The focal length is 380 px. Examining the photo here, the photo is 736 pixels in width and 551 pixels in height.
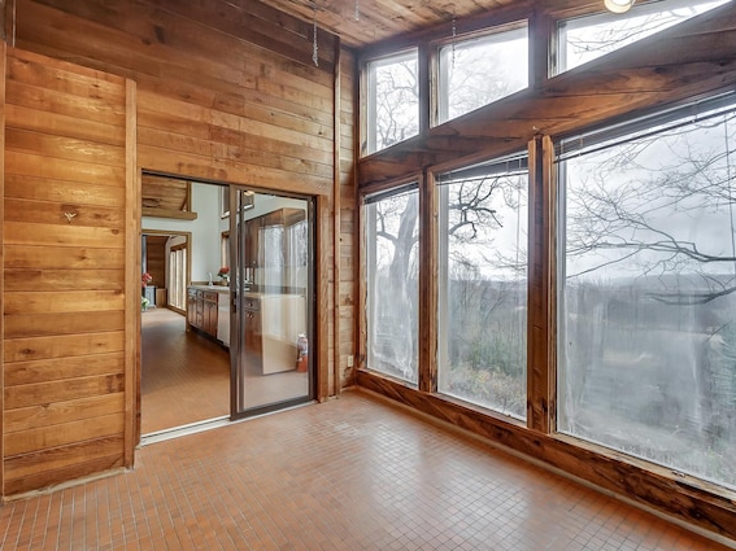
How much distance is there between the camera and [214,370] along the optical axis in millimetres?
4735

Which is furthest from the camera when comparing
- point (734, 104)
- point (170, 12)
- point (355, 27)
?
point (355, 27)

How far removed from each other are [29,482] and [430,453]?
2463 mm

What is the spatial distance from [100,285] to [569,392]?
308 centimetres

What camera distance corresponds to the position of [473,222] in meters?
3.02

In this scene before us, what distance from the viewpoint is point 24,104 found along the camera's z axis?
223 cm

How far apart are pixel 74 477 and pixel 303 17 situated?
156 inches

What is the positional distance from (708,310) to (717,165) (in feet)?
2.38

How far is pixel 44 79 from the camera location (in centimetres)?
228

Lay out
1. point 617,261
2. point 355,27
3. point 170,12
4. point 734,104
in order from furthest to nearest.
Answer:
point 355,27 → point 170,12 → point 617,261 → point 734,104

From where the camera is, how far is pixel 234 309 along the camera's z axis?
3278mm

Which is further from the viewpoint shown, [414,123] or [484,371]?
[414,123]

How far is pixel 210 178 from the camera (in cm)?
304

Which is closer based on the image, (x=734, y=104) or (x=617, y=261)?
(x=734, y=104)

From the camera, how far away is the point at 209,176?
3020 mm

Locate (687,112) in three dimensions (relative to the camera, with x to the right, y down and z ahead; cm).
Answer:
(165, -85, 197)

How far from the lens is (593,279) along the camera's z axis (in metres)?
2.34

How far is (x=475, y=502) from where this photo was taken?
6.97ft

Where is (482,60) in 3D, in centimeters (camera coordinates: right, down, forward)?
(90, -170, 300)

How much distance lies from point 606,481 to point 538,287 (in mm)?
1191

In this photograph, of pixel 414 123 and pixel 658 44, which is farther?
pixel 414 123

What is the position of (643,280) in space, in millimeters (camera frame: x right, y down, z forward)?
(1555, 29, 2145)

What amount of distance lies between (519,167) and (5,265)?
129 inches
